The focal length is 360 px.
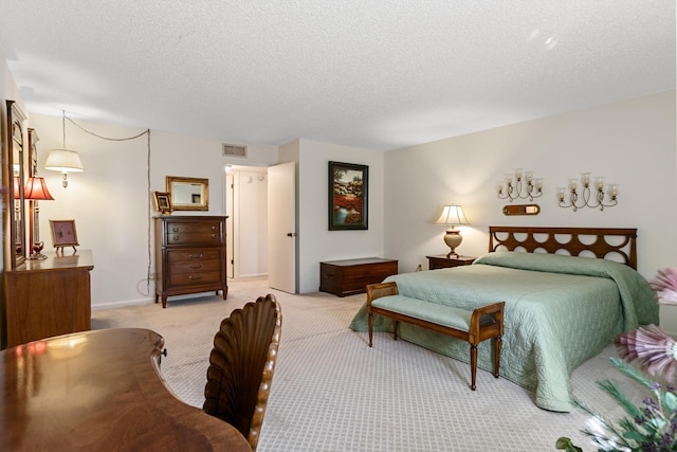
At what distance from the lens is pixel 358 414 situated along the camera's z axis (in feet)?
6.98

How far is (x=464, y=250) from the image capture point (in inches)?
205

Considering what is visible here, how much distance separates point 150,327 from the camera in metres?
3.84

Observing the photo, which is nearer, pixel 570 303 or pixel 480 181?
pixel 570 303

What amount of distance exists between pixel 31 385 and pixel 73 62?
2.85 meters

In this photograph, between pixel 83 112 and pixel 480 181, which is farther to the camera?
pixel 480 181

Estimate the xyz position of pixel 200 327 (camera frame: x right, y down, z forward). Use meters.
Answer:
(-1.47, 1.08, 3.83)

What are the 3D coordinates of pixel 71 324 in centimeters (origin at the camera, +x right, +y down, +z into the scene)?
(-198, 73, 267)

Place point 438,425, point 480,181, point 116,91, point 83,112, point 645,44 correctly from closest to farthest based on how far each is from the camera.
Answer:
point 438,425
point 645,44
point 116,91
point 83,112
point 480,181

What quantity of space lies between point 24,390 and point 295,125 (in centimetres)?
418

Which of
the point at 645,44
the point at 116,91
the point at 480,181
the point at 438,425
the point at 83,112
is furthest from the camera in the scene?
the point at 480,181

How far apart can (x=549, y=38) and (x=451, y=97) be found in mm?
1220

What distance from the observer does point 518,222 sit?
454cm

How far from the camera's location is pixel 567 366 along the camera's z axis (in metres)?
2.50

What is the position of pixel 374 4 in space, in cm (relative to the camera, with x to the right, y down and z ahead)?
(21, -128, 209)

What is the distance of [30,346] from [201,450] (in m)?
0.95

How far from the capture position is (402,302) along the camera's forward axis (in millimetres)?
3092

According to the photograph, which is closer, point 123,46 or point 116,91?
point 123,46

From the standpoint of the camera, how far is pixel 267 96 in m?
3.64

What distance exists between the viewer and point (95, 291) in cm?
459

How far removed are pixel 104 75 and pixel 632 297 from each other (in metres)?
5.09

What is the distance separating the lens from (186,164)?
520 cm

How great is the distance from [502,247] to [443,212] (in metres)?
0.91
